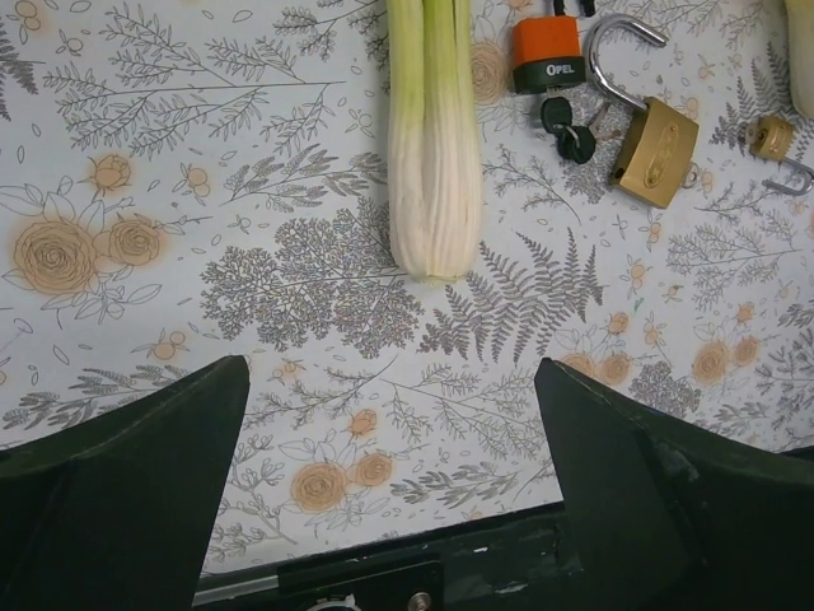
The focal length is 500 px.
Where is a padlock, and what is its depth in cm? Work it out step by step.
Pixel: (550, 63)
Endpoints: (514, 53), (578, 40)
Span in the image = sqrt((578 - 514)^2 + (53 - 40)^2) = 65 px
True span: about 4.2 cm
Distance from the camera = focal length * true span / span in the image = 500 * 4.2 / 65 = 32.3 cm
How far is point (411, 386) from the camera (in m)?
0.359
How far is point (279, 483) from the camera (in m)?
0.345
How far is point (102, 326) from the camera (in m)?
0.290
